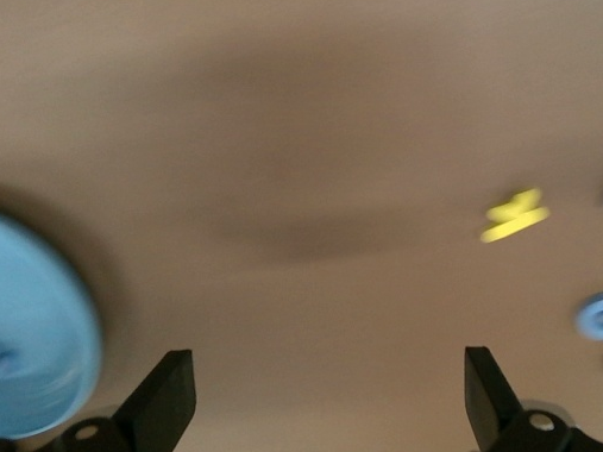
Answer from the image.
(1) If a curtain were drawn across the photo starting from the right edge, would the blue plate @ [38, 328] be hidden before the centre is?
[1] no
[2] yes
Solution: 1
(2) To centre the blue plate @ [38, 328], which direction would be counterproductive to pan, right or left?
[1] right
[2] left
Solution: 1
